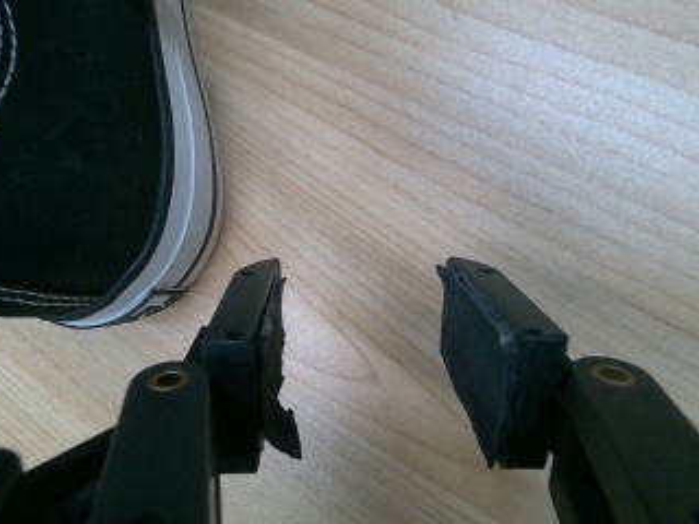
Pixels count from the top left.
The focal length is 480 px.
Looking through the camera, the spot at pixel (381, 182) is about 13 cm away.
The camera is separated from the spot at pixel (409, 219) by 13 cm.
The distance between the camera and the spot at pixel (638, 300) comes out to 12 cm.
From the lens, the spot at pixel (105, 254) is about 10 cm away.
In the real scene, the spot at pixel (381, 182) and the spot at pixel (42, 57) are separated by 8 cm, point to point.
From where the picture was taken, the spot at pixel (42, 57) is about 9 cm away.
